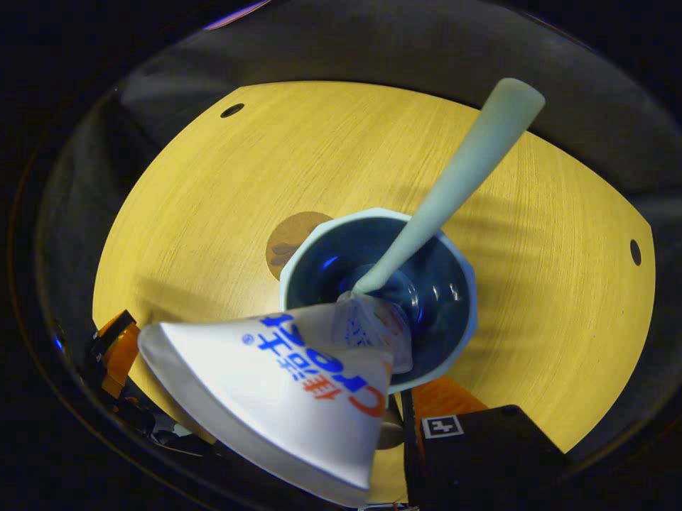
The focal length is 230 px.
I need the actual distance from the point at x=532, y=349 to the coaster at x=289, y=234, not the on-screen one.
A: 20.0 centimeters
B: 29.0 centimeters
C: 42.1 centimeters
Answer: B
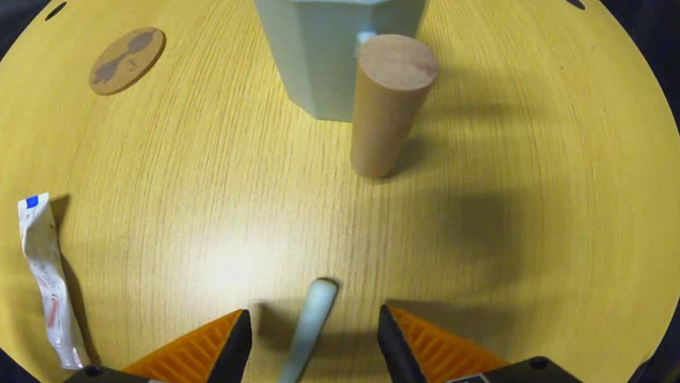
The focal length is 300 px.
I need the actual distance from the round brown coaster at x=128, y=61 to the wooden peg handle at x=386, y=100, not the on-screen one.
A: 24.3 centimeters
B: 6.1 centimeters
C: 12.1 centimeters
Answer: A
